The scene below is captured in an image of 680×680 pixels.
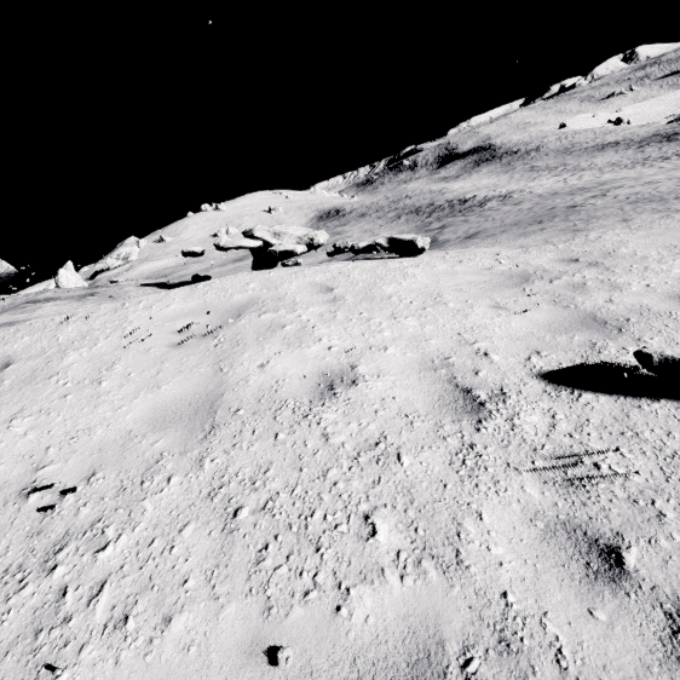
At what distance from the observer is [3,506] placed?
115 inches

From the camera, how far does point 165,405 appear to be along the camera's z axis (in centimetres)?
357

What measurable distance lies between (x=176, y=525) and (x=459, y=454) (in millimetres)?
1945

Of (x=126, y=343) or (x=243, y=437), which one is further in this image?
(x=126, y=343)

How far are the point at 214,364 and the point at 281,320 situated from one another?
998 mm

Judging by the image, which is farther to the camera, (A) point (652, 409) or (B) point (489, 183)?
(B) point (489, 183)

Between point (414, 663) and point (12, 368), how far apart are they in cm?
521

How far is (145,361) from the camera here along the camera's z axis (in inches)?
171

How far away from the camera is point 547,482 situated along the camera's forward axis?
255 cm

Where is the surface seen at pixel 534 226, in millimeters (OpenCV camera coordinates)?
(5809, -3414, 11875)

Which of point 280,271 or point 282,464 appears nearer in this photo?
point 282,464

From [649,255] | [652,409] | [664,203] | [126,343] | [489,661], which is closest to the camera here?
[489,661]

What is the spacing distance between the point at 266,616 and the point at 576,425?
2478 mm

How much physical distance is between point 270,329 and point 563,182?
53514 millimetres

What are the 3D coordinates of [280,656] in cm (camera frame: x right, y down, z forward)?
(-27, 142, 175)

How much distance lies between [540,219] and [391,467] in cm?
1407

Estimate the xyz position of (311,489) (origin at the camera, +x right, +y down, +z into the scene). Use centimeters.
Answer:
(-19, 96, 250)

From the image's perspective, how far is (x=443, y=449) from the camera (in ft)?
9.13

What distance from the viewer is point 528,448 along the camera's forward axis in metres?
2.82

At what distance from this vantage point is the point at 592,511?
231 cm

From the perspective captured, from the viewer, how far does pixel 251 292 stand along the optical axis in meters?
5.40

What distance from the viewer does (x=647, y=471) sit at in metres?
2.49

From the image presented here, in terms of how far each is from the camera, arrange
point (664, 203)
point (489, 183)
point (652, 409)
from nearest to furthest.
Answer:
point (652, 409), point (664, 203), point (489, 183)
